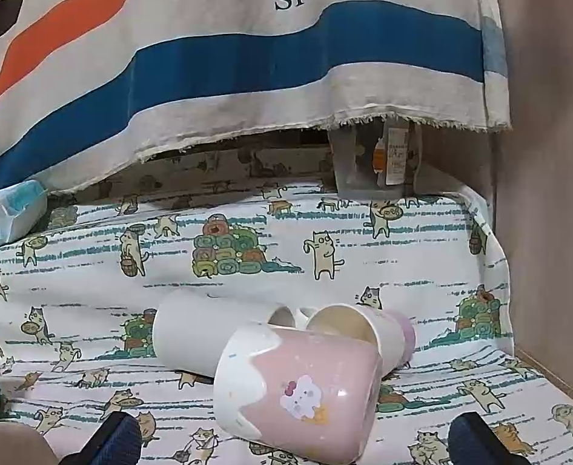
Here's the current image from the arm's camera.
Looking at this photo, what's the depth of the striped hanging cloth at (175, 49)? 12.5 in
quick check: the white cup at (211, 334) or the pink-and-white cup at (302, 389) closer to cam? the pink-and-white cup
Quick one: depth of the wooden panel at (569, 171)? 10.6 in
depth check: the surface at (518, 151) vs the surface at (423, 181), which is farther the surface at (423, 181)
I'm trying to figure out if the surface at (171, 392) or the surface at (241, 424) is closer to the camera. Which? the surface at (241, 424)
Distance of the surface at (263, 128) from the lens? 15.2 in
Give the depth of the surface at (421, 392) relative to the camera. 11.3 in
